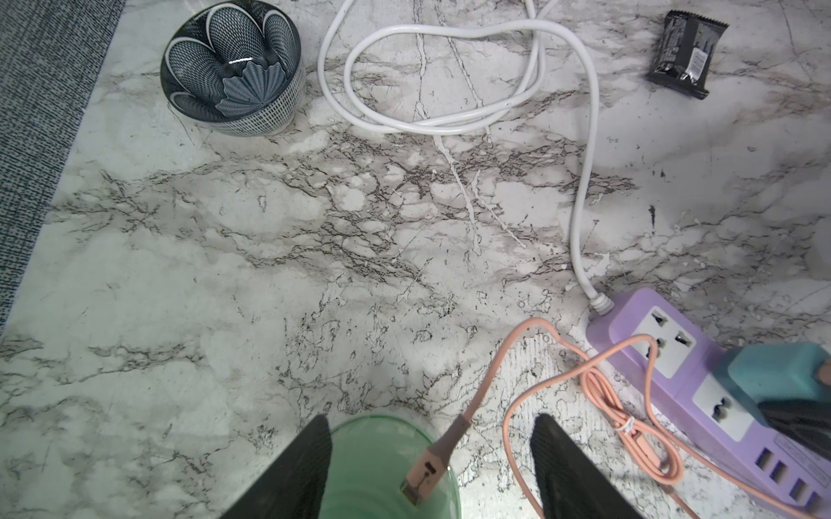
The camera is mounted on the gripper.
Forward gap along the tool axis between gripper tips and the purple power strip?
About 45 millimeters
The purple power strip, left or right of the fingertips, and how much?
Right by 208 millimeters
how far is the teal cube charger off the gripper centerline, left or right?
Right by 183 millimeters
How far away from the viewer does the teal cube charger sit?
About 157 millimeters
